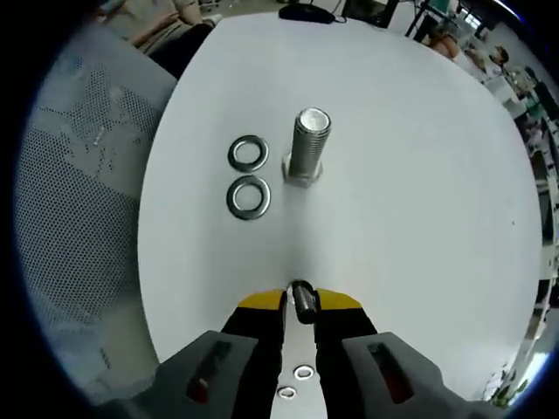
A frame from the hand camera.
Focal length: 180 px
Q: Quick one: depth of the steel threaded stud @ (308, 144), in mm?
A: It's roughly 99 millimetres from the lens.
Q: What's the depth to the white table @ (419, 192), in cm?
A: It's 15.9 centimetres away.
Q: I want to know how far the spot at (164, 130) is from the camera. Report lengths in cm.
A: About 15.7 centimetres from the camera.
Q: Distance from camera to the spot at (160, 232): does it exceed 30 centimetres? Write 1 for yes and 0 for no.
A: 0
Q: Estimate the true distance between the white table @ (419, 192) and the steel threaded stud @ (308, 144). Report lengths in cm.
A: approx 13.9 centimetres
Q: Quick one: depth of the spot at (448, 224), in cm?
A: Depth: 15.6 centimetres.
